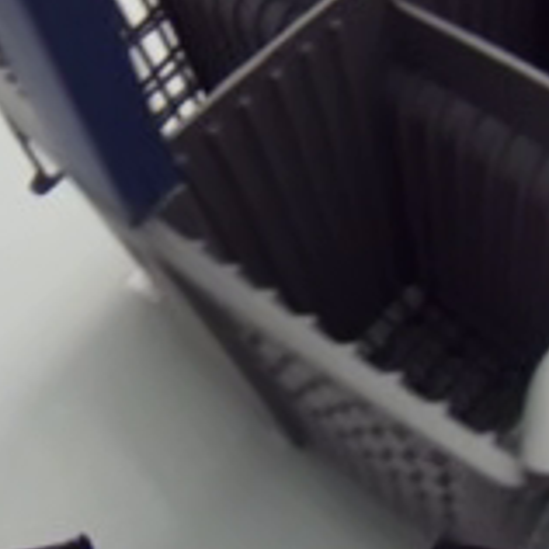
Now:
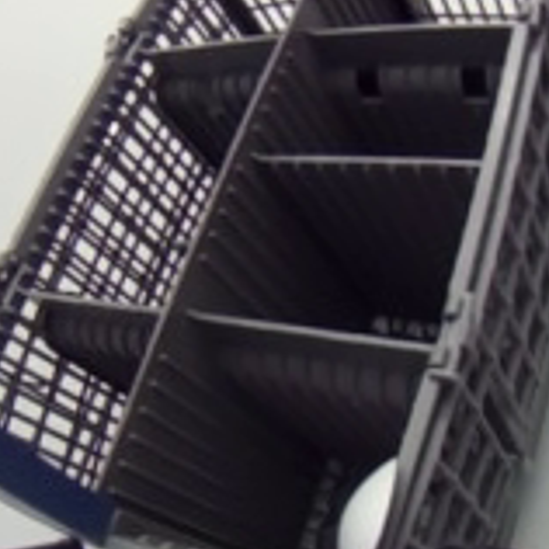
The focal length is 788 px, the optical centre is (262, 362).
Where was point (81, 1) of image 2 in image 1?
out of view
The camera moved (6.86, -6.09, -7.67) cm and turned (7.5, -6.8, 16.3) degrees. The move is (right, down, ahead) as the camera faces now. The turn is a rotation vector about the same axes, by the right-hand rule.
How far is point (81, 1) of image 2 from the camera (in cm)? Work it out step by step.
Same point in image 1: out of view, so can't triangulate
Depth by eye ~ 53.8 cm
